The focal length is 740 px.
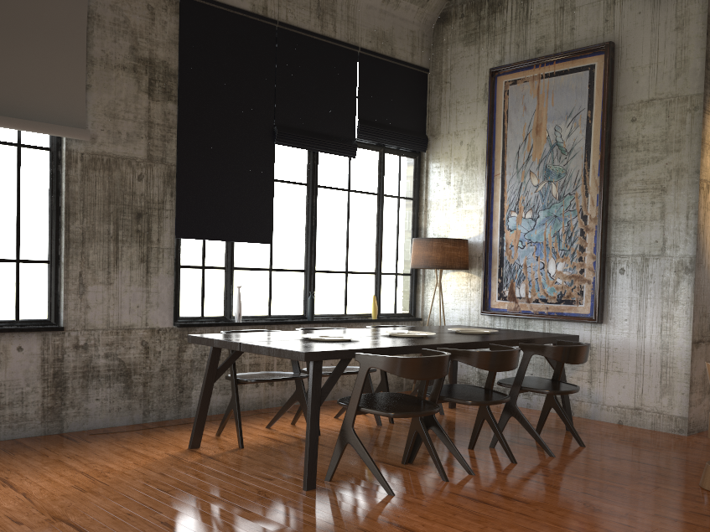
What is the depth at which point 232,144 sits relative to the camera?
26.9 feet

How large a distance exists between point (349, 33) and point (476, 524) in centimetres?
655

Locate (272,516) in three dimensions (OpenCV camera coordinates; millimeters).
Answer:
(-524, 1599, 4663)

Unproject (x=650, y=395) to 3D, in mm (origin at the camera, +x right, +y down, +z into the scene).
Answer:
(3169, 1382, 7868)

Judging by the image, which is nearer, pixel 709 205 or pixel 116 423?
pixel 116 423

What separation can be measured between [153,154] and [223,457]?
3.19 metres

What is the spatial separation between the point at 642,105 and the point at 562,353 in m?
3.21

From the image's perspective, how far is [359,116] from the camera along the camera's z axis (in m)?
9.46

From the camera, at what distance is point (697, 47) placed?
7691 millimetres

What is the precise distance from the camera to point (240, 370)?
824 cm

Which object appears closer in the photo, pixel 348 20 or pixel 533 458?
pixel 533 458

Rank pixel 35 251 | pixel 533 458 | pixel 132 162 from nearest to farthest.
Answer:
pixel 533 458 < pixel 35 251 < pixel 132 162

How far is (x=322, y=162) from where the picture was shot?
9164 millimetres

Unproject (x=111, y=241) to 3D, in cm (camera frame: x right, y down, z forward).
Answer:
(-235, -23, 723)

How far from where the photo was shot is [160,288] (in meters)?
7.58

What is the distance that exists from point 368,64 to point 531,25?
2038mm

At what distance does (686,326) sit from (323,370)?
377cm

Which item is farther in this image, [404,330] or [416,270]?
[416,270]

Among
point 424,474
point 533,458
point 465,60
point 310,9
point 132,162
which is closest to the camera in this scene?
point 424,474

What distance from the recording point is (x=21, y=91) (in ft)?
21.7

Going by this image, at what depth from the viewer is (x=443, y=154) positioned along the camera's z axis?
10132mm

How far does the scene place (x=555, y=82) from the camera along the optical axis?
8.83 meters

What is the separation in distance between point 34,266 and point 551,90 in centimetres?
599
